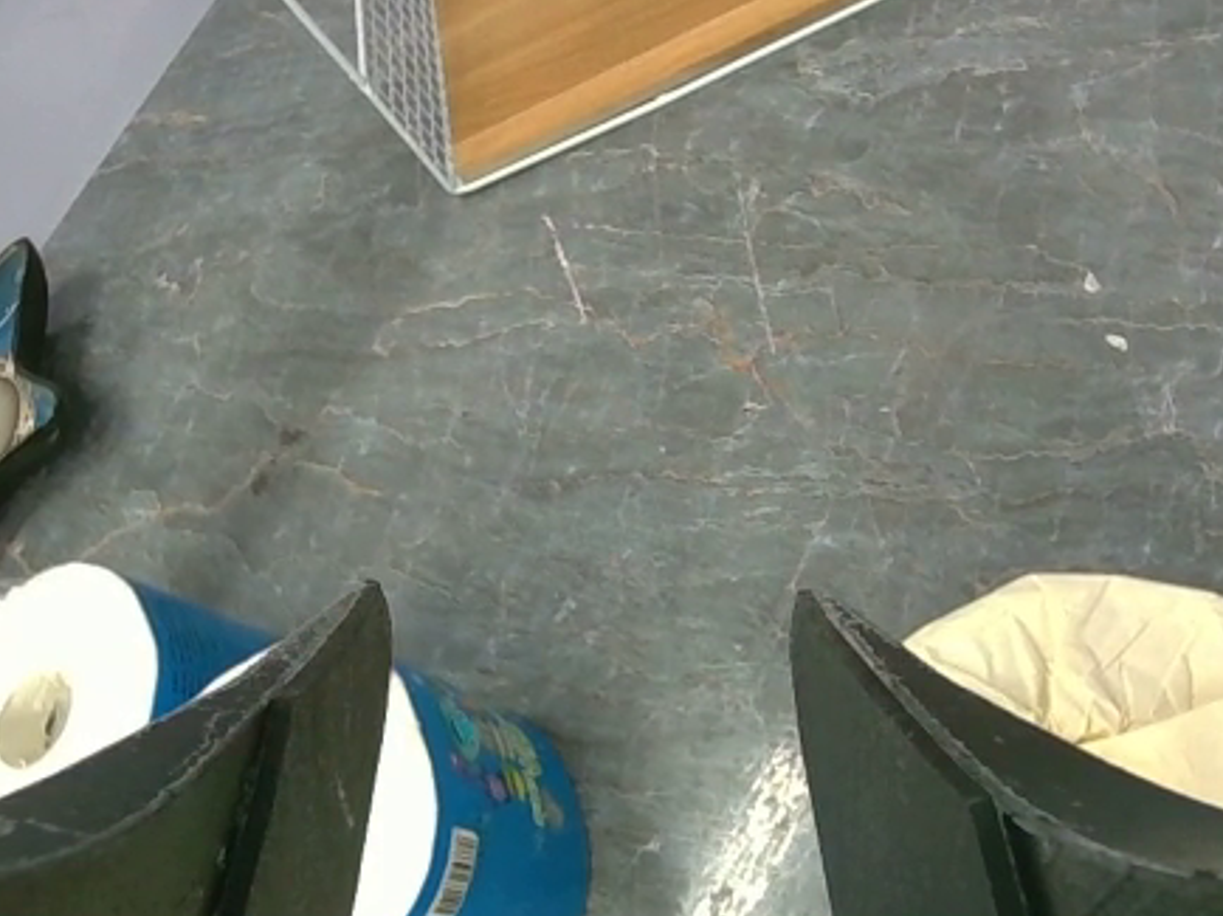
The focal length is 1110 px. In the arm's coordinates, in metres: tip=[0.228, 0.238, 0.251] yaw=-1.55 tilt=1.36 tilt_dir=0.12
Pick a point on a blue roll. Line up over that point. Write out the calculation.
Blue roll: pixel (472, 832)
Going straight down, the gripper lands at: (917, 849)
Offset right in the image ≈ -0.110 m
Offset up in the image ≈ 0.001 m
Image right, in the arm's axes = (cos(yaw), sin(yaw)) = (cos(-1.55), sin(-1.55)) = (0.021, -1.000)
Image up, in the arm's axes = (-sin(yaw), cos(yaw)) = (1.000, 0.021)
Move = offset right * image right + offset up * image up = -0.110 * (0.021, -1.000) + 0.001 * (1.000, 0.021) = (-0.001, 0.110) m
Target = tip + move = (0.228, 0.238) + (-0.001, 0.110) = (0.227, 0.348) m
Length of the move = sqrt((-0.001)^2 + 0.110^2) = 0.110 m
Lined up to begin with (within 0.02 m)? 0.110 >= 0.02, so no
